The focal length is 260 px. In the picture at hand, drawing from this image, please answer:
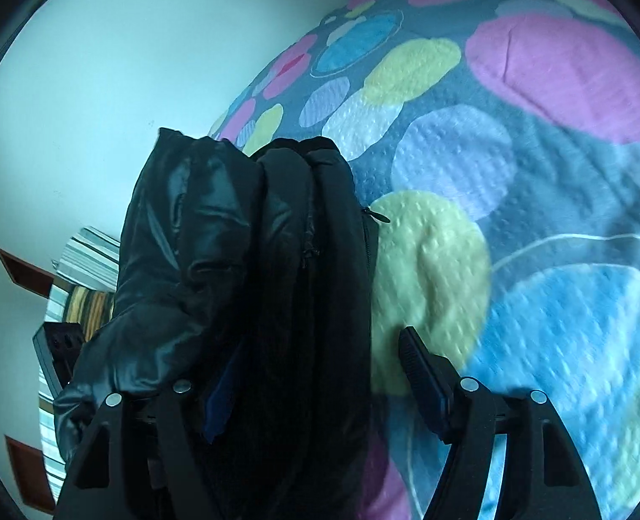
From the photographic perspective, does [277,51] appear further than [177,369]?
Yes

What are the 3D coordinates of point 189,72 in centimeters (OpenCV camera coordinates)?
(-35.5, -50.8, 49.7)

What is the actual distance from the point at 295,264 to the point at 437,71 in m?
0.175

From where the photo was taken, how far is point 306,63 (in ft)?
1.101

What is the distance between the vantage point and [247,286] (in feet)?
0.313

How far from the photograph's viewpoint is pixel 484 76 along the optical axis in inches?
4.27

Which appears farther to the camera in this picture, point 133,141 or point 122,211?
point 122,211

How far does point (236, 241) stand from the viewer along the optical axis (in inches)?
3.67

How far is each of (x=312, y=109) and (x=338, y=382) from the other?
0.267 meters

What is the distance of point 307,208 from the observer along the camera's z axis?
106 mm

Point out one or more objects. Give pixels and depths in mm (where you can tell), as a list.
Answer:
- striped pillow [87,281]
- jacket [247,247]: 95 mm
- bedspread [534,197]: 79 mm
- brown headboard [23,273]

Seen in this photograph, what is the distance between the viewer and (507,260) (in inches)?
3.23

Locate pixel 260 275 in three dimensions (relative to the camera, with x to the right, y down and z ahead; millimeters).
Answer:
(-23, 6, 98)

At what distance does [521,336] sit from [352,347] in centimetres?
6.4

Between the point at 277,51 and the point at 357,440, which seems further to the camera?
the point at 277,51

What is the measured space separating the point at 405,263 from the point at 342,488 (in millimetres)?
108

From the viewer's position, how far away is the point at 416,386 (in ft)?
0.261

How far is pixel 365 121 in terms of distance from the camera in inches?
6.93
